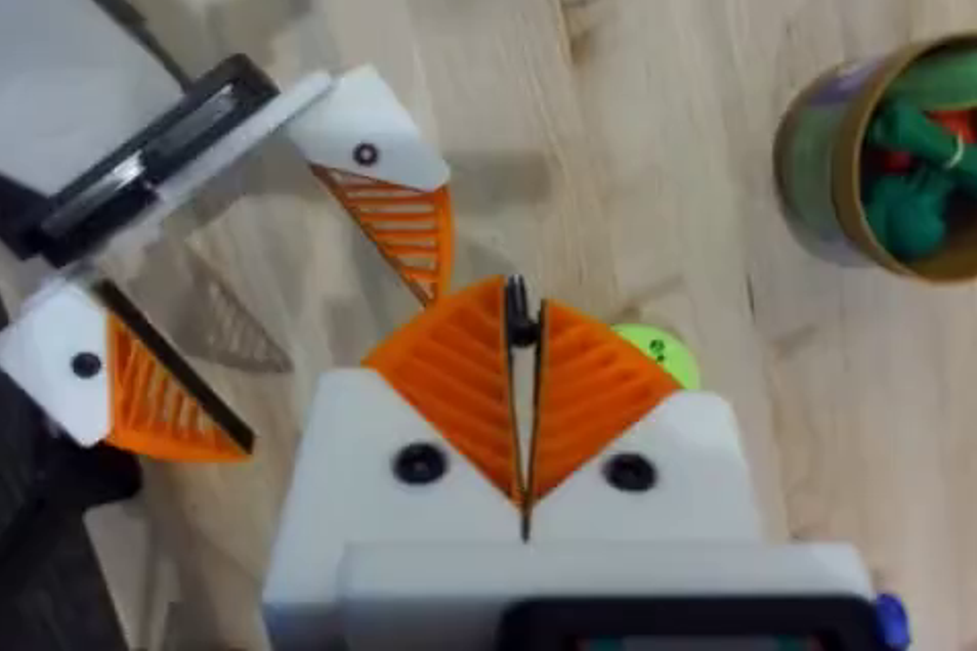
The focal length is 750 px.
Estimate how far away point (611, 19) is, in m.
0.47
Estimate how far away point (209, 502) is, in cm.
47.0
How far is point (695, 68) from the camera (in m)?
0.48
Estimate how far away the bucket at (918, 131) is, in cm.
44.0
